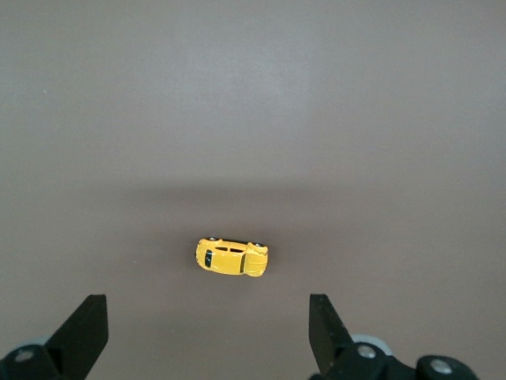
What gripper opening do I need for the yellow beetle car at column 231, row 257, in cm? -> 5 centimetres
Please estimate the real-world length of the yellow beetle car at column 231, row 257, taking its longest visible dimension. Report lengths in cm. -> 11 centimetres
